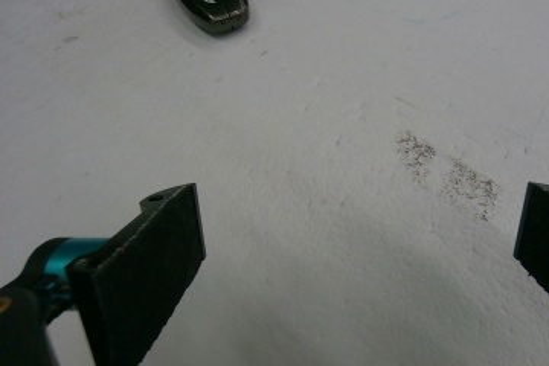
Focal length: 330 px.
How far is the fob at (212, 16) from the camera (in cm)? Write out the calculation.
Physical span ≈ 3.6 cm
Edges: (189, 16), (247, 16)
Span in pixels = 247 - 189 = 58 px
Distance from the camera = focal length × physical span / span in pixels = 330 × 3.6 / 58 = 20.5 cm
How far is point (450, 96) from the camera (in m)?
0.173
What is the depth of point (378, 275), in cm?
12.4
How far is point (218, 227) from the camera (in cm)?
13.6
